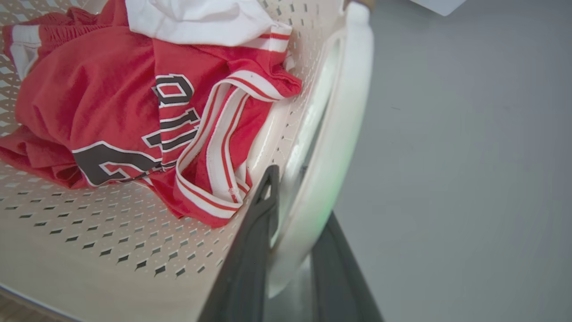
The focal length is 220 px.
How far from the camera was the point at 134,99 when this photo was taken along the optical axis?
0.566ft

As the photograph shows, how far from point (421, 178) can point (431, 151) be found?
0.04 metres

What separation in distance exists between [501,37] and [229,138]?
0.39 meters

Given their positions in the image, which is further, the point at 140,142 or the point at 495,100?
the point at 495,100

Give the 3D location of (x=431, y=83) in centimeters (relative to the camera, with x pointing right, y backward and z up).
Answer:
(20.2, -29.8, 10.3)

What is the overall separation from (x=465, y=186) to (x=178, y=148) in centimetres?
36.6

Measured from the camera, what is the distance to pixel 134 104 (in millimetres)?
172

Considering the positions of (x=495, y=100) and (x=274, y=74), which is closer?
(x=274, y=74)

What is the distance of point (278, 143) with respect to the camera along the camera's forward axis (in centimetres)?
21.5

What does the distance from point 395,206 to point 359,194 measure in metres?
0.05

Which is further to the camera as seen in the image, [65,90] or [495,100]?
[495,100]

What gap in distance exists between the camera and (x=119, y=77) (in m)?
0.17

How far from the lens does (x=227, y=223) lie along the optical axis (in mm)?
199

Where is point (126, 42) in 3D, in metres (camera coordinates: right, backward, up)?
(-0.128, -0.175, 0.095)

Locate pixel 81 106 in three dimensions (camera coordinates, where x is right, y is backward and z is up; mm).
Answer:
(-153, -161, 40)

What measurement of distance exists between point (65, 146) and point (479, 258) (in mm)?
503

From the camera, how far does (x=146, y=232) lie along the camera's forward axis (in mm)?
179

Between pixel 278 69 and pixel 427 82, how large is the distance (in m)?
0.23

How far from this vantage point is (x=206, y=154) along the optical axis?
19.7cm

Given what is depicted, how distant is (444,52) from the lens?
0.964ft

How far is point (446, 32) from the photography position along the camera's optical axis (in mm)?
292
